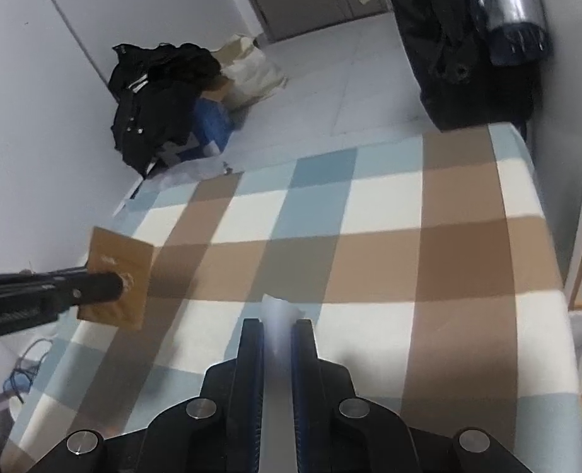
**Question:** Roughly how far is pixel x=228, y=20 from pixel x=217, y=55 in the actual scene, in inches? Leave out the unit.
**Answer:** 28.4

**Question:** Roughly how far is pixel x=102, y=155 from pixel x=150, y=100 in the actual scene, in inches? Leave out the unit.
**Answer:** 11.1

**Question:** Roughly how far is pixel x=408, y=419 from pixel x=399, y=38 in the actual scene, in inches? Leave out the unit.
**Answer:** 72.9

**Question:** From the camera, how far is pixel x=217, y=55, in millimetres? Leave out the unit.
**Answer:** 1613

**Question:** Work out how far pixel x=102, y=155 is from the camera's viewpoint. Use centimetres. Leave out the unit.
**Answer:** 124.8

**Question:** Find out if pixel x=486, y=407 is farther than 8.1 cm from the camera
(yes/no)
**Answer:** yes

